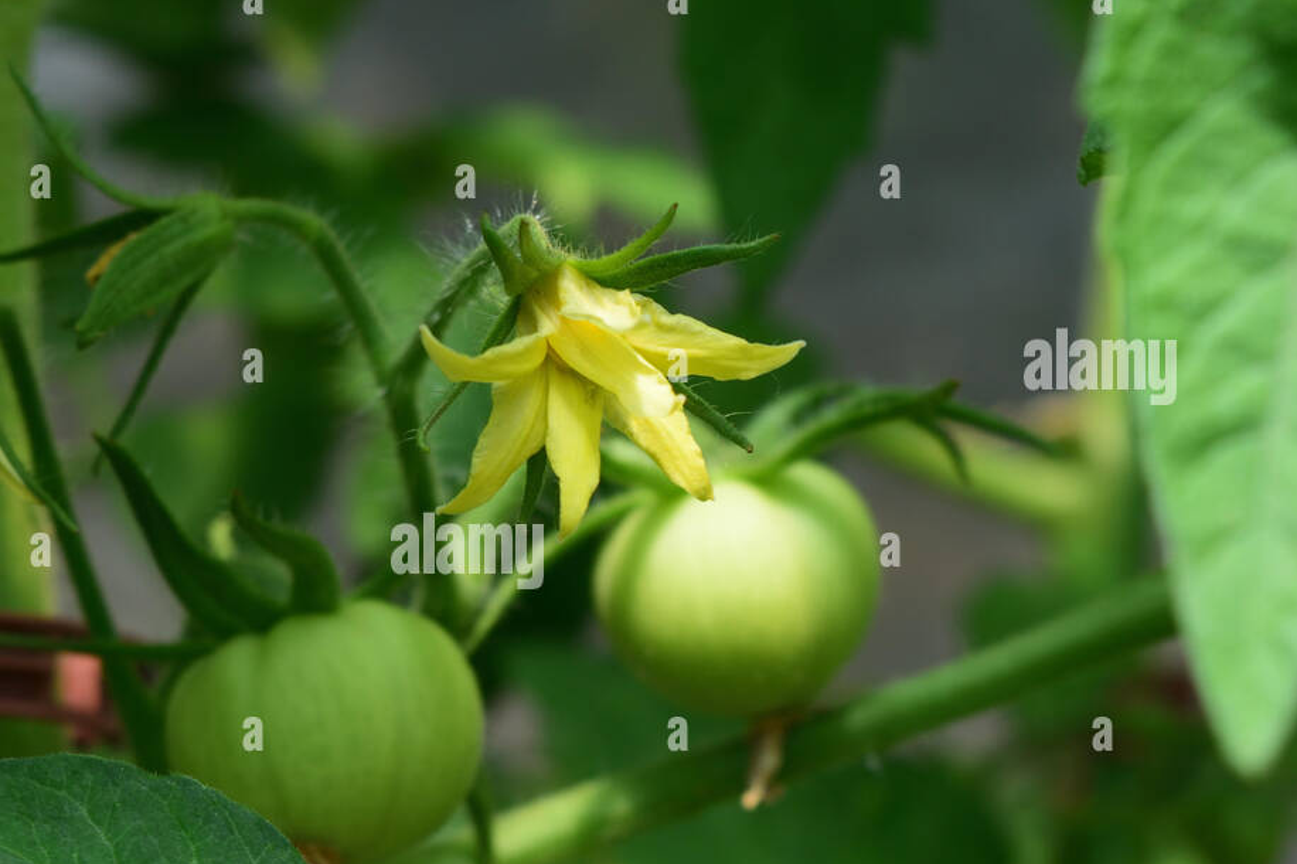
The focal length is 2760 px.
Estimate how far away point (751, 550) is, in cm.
22.4
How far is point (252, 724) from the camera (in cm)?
21.3
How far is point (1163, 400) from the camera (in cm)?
17.6
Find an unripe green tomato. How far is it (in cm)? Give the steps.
Pixel: (333, 728)
Endpoints: (167, 717), (477, 738)
Apparent size = √((477 - 167)² + (738 - 717)²) = 311 px
True size ≈ 2.4 cm
Distance from the camera = focal length × true size / apparent size = 2760 × 2.4 / 311 = 21.3 cm
